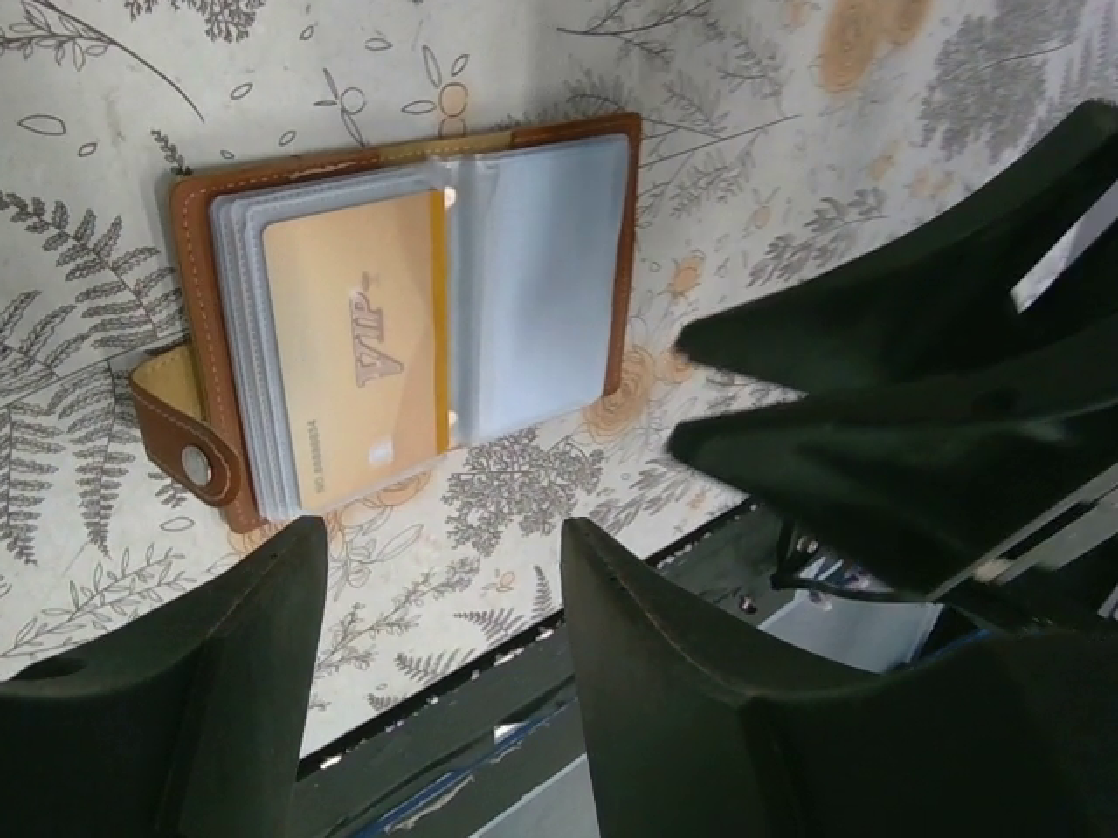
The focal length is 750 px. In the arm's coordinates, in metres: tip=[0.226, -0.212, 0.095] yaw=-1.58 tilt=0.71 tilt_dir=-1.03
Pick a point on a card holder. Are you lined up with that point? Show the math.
Card holder: pixel (413, 334)
Where the gripper would land if it went straight down: (288, 387)
Error right in the picture ≈ 0.040 m
Error up in the picture ≈ 0.005 m
Picture right, in the arm's axes = (cos(yaw), sin(yaw)) = (cos(-1.58), sin(-1.58)) = (-0.009, -1.000)
Picture up, in the arm's axes = (-sin(yaw), cos(yaw)) = (1.000, -0.009)
Move = error right × picture right + error up × picture up = 0.040 × (-0.009, -1.000) + 0.005 × (1.000, -0.009) = (0.005, -0.040) m
New position = tip + move = (0.226, -0.212) + (0.005, -0.040) = (0.231, -0.252) m
Length of the move = √(0.005² + (-0.040)²) = 0.040 m
Lined up (within 0.02 m)? 0.040 ≥ 0.02, so no
